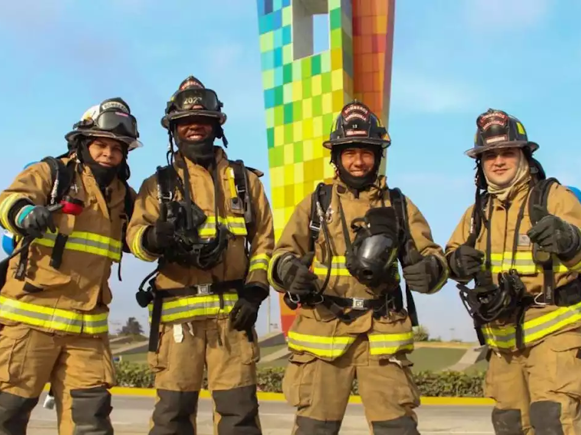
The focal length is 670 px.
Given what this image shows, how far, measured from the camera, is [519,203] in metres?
4.00

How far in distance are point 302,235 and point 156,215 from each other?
0.87 m

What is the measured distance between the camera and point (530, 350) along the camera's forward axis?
12.5 feet

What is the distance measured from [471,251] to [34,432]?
4.79m

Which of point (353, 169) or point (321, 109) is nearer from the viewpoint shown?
point (353, 169)

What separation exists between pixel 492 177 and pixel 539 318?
2.95 feet

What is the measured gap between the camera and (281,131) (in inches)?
661

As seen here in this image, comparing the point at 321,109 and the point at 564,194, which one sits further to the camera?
the point at 321,109

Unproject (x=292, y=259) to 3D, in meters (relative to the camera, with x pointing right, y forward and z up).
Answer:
(0.01, 3.66, -0.23)

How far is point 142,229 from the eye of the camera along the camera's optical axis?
3719mm

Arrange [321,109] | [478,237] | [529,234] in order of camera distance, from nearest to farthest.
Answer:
1. [529,234]
2. [478,237]
3. [321,109]

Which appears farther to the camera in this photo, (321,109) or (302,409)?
(321,109)

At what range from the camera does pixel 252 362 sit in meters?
3.76

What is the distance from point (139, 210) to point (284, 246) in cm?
88

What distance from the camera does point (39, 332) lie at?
363 cm

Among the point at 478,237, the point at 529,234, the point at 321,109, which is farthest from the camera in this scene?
the point at 321,109

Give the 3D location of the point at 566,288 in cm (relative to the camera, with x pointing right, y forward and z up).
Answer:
(153, 376, -39)

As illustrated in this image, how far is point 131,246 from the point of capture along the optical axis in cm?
375

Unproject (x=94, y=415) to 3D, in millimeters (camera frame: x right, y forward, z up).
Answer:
(-1064, 3592, -1079)

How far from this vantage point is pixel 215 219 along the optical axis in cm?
391

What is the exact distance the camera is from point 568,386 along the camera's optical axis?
350cm

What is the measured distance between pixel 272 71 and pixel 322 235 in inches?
536

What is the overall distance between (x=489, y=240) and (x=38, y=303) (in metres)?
2.63
